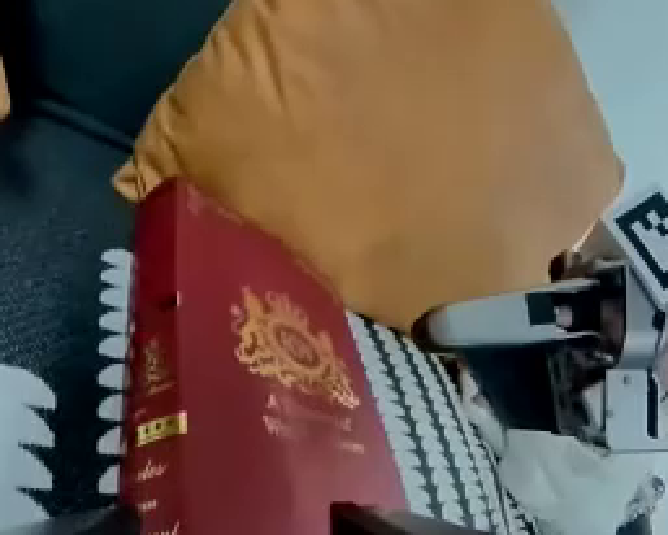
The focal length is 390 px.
- Checking: how far is the book at (232, 450) from my camera right now (inches)? A rough figure will do. Return JSON.
- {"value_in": 6}
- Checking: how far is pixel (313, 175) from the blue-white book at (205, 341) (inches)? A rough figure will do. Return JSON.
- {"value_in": null}
- How much distance separates the camera from pixel (541, 266) (inches)? A rough figure will do. Return JSON.
- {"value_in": 19}
